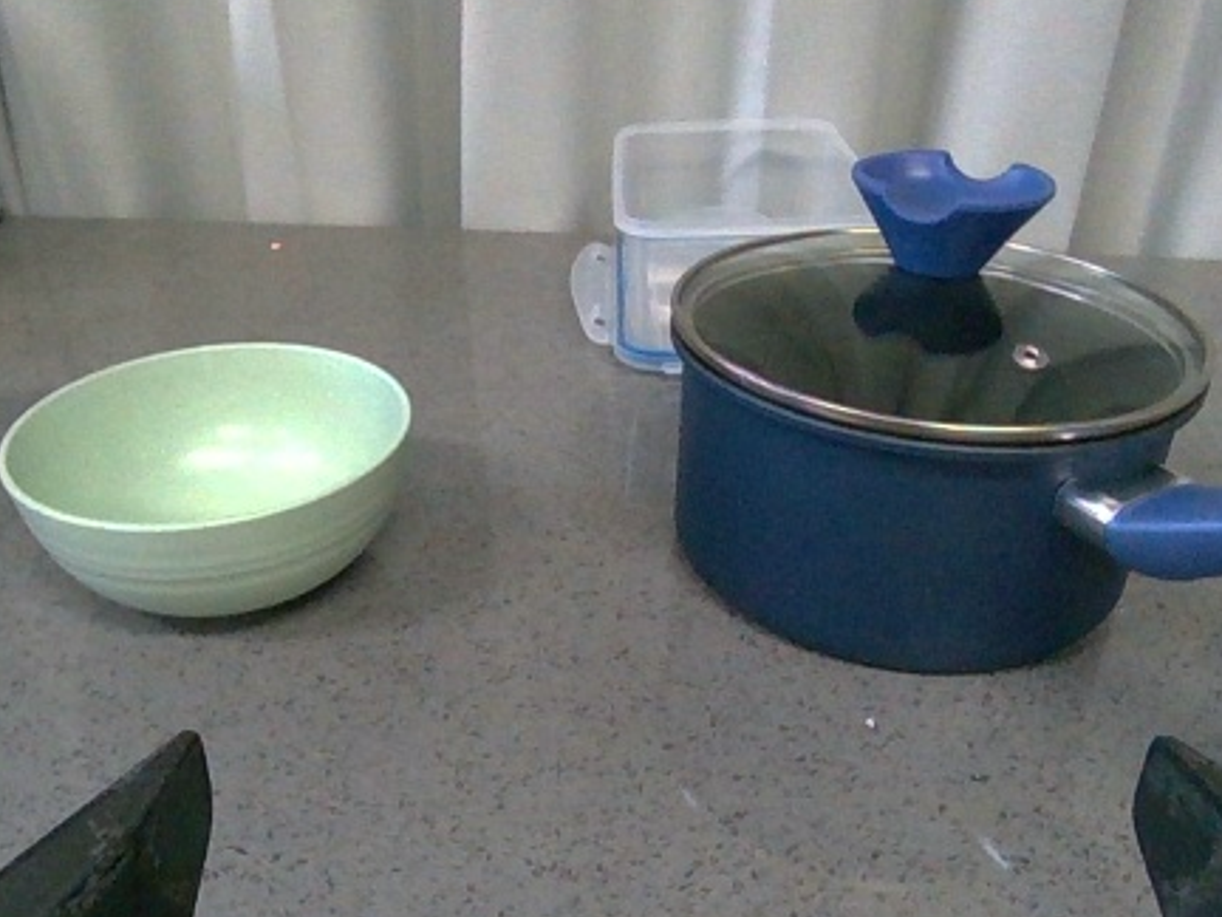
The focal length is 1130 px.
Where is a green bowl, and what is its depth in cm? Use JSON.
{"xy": [202, 482], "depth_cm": 42.8}
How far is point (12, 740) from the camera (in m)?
0.328
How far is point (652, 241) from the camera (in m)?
0.519
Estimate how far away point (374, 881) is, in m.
0.283
